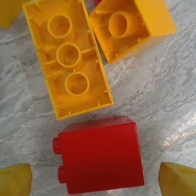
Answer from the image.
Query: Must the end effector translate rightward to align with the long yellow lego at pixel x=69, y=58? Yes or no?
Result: no
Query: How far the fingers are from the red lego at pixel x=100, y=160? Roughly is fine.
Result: 0.01 m
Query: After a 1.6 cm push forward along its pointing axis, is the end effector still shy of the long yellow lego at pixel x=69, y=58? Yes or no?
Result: yes
